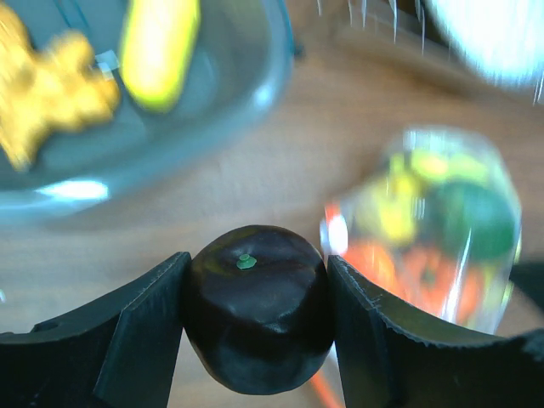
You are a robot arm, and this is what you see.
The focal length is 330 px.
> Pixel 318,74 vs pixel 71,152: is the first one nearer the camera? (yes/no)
no
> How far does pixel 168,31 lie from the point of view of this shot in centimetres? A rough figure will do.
The camera is 23 centimeters from pixel 168,31.
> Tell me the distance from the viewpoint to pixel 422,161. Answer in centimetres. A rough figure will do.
It's about 28 centimeters away.
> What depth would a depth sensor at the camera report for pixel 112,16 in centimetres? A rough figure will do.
It's roughly 26 centimeters from the lens.
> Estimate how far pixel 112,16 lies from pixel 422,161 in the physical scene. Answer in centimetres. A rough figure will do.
Looks like 28 centimeters.
